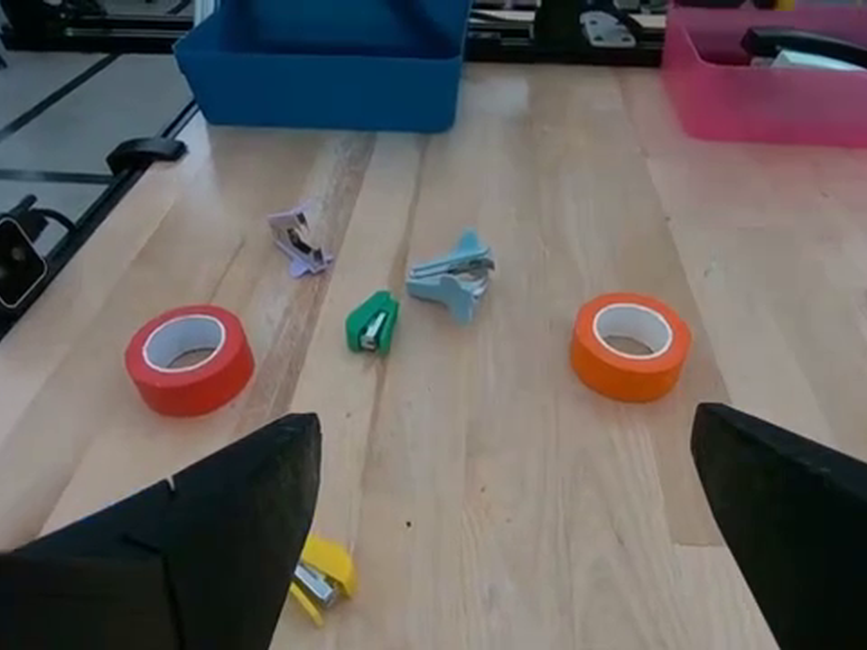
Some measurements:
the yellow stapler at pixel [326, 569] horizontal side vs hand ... left
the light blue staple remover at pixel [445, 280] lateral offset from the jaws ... left: 1.4cm
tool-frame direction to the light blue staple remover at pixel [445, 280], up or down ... down
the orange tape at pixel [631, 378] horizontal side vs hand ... right
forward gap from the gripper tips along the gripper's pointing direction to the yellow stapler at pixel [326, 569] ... 8.8cm
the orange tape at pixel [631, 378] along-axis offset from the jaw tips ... 17.7cm
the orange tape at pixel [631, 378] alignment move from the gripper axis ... right: 8.2cm; down: 7.4cm
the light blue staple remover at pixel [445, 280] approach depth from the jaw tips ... 24.0cm
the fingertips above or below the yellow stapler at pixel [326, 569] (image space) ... above
